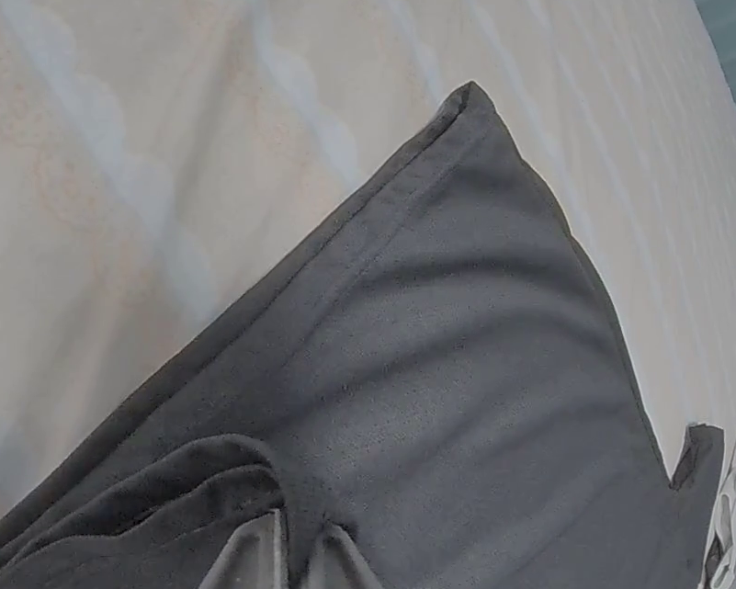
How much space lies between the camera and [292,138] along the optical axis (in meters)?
0.168

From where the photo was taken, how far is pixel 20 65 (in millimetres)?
108

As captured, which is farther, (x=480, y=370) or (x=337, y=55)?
(x=480, y=370)

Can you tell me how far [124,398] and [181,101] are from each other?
9.6 cm

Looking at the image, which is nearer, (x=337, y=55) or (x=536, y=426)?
(x=337, y=55)

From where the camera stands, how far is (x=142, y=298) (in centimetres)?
12.9

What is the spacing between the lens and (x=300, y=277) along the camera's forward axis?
0.529 ft

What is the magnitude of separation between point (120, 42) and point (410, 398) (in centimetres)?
16.4

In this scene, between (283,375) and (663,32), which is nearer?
(283,375)

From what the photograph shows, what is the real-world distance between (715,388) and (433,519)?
531 mm

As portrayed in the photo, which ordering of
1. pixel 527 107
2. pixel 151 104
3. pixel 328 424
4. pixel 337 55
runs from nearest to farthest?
pixel 151 104
pixel 328 424
pixel 337 55
pixel 527 107

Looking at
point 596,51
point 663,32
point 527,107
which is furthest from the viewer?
point 663,32

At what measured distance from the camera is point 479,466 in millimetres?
209

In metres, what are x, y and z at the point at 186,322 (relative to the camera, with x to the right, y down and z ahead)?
(-0.055, 0.009, 0.138)

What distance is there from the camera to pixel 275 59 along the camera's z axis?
0.166 m

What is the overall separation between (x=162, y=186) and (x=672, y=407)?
46.1 cm

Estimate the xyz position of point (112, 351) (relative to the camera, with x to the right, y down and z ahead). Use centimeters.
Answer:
(-7.2, 1.7, 12.3)

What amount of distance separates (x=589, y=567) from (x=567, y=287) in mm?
186

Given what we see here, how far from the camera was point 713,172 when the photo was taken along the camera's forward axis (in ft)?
2.114

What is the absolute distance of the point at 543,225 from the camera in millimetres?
252

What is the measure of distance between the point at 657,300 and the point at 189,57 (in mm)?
408

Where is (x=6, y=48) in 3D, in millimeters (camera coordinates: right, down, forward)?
(-104, -74, 105)

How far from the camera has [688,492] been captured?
405 millimetres
